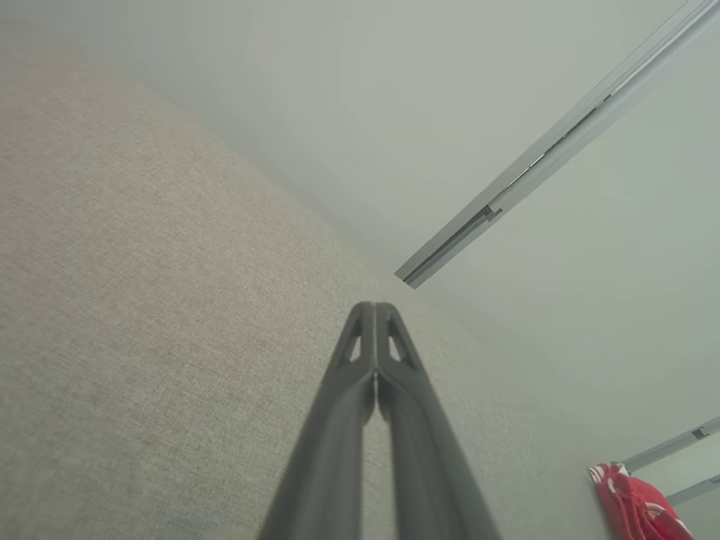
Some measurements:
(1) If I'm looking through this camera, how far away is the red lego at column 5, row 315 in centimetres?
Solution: not in frame
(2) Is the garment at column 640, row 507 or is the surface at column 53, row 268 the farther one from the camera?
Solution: the garment at column 640, row 507
